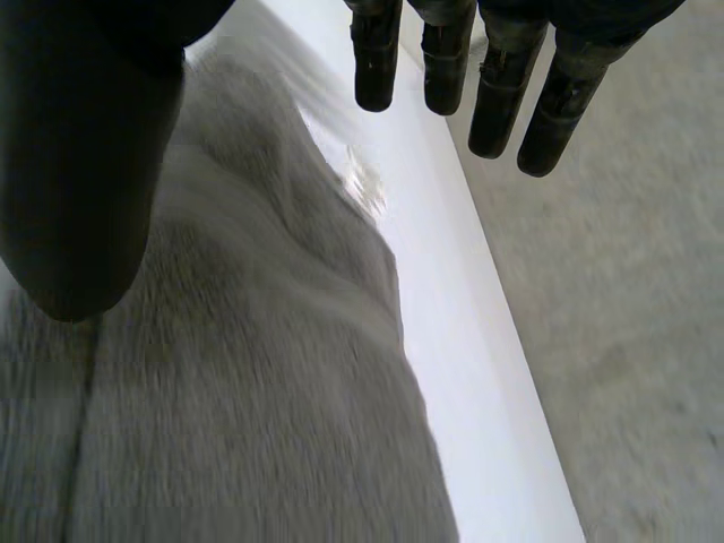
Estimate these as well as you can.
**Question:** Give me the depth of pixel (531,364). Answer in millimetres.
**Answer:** It's 626 millimetres away.

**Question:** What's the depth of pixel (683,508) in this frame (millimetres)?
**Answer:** Around 493 millimetres.

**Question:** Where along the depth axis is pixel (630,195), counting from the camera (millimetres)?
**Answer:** I'd say 604 millimetres.

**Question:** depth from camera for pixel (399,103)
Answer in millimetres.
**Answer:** 626 millimetres from the camera.

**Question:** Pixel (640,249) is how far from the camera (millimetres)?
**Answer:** Approximately 580 millimetres.

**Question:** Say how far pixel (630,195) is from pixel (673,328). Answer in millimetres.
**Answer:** About 186 millimetres apart.

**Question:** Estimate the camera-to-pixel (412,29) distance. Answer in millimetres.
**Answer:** Roughly 758 millimetres.

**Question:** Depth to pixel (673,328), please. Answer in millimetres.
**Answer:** Looks like 539 millimetres.

